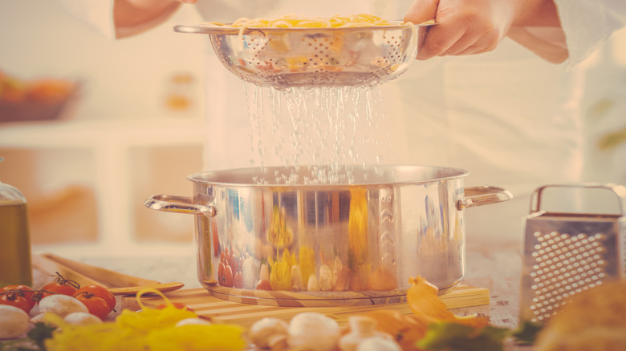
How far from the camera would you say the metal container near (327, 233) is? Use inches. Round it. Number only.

36

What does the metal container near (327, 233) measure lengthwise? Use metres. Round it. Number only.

0.30

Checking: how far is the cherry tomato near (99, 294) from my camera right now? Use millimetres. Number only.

971

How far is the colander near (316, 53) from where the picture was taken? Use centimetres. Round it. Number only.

94

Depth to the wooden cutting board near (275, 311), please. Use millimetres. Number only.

935

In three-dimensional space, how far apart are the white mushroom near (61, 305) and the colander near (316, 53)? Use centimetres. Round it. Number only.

30

